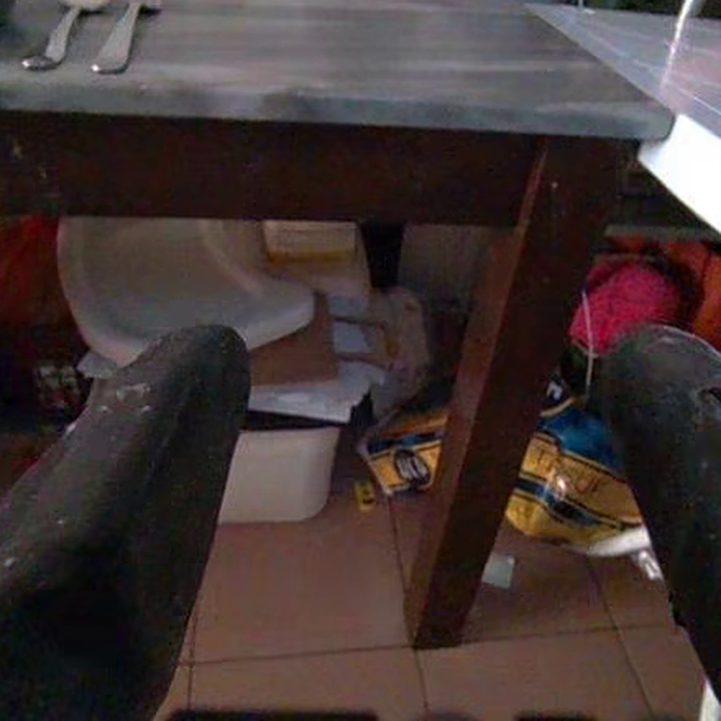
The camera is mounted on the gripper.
Need depth of the dark counter leg from the camera.
Options: 23.1 cm | 98.9 cm | 47.8 cm | 204.5 cm
-> 47.8 cm
Does the width of the dark counter leg exceed 16 cm?
Options: No | Yes
-> No
